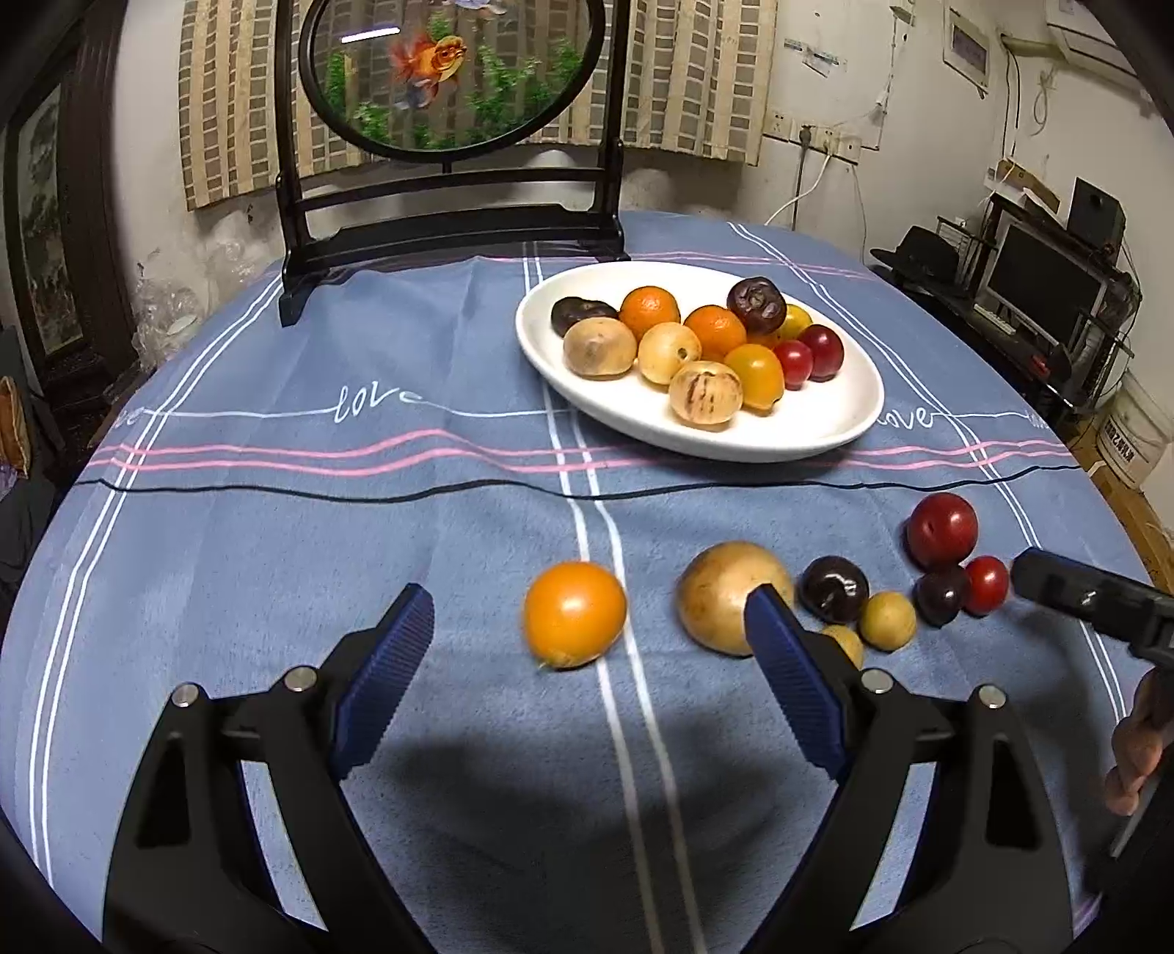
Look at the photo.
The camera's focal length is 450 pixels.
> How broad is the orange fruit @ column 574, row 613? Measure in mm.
36
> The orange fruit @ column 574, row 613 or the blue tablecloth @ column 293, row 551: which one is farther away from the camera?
blue tablecloth
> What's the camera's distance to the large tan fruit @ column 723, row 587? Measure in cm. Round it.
15
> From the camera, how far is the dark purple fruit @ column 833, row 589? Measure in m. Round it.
0.16
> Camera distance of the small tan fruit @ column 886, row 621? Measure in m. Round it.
0.15
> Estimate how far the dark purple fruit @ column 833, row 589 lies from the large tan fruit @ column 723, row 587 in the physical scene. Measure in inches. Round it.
2
